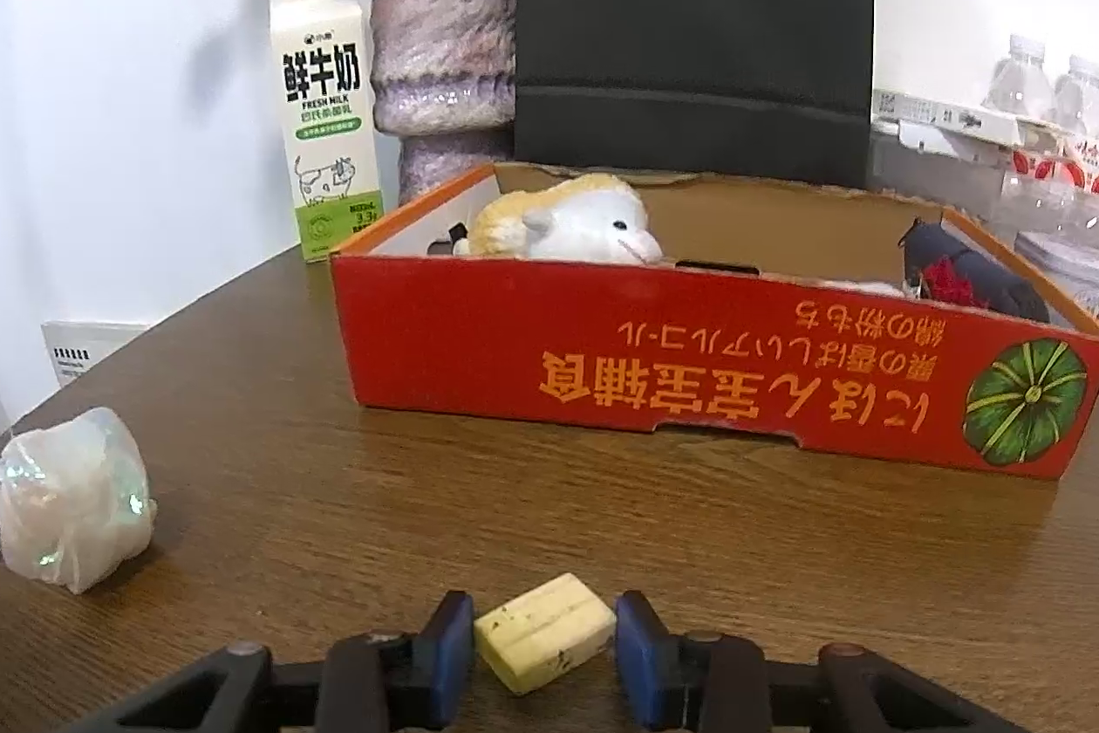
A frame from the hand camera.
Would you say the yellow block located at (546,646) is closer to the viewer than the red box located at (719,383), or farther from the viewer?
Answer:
closer
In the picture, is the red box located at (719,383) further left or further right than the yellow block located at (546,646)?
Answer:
right
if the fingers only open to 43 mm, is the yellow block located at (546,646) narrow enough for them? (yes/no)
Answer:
Yes.
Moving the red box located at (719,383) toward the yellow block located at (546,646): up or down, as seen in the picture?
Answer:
down
